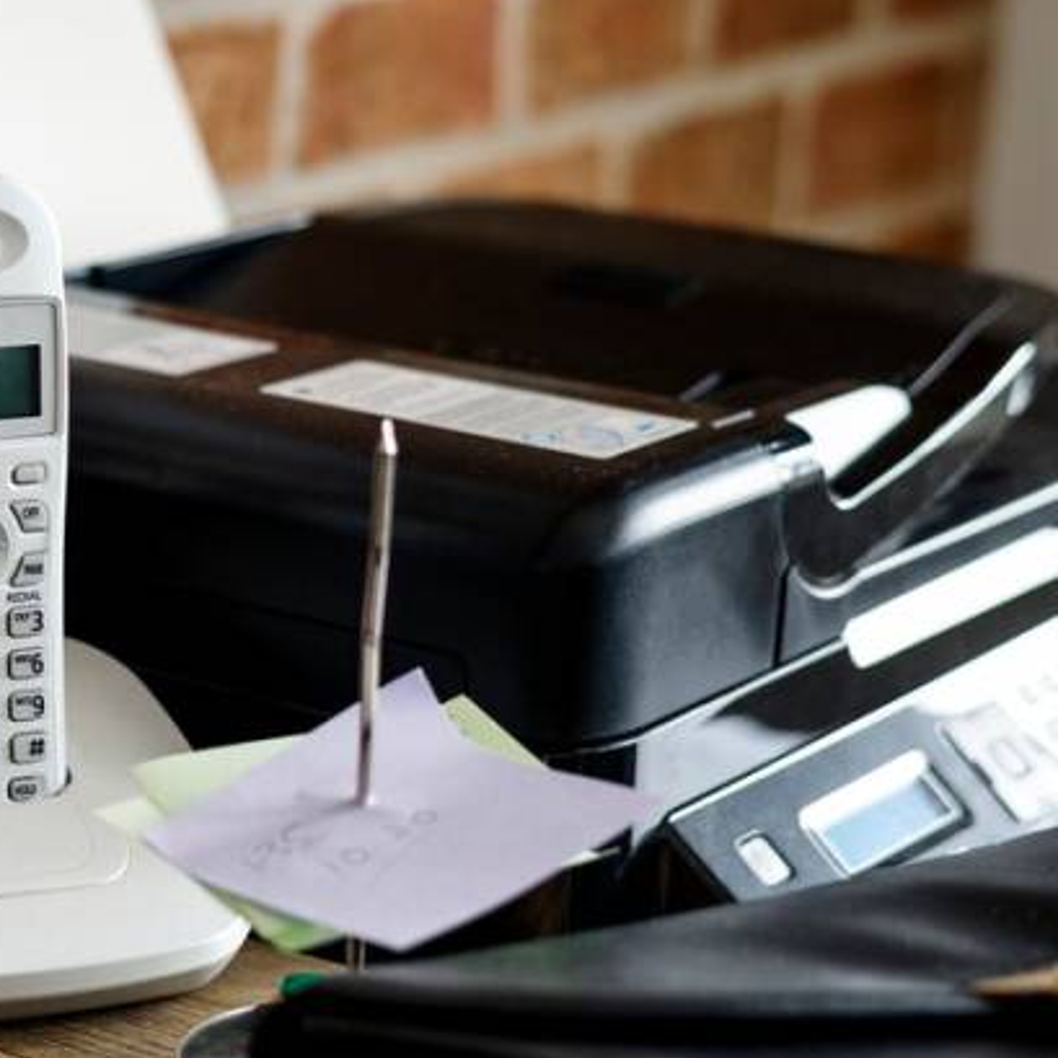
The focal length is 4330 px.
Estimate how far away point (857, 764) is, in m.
1.088
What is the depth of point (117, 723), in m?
1.064
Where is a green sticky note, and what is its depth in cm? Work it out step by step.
Location: (234, 764)
Edge pixels: (115, 826), (534, 754)
Size in pixels = √((534 − 115)² + (826 − 754)²) = 425 px
Real size ≈ 8.7 cm
Distance from the camera = focal length × real size ÷ size in pixels = 4330 × 8.7 ÷ 425 = 88.6 cm
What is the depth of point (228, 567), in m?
1.074
